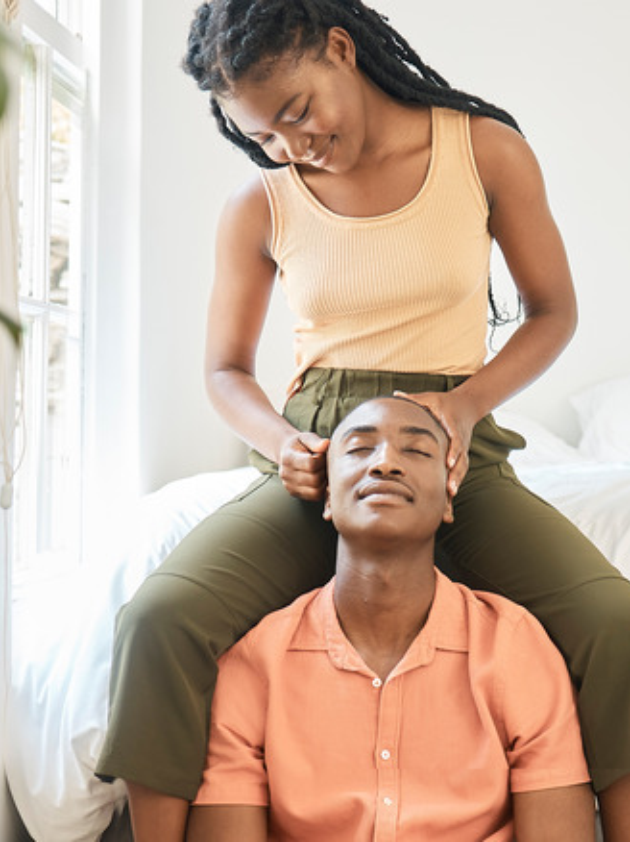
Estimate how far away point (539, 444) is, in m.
3.133
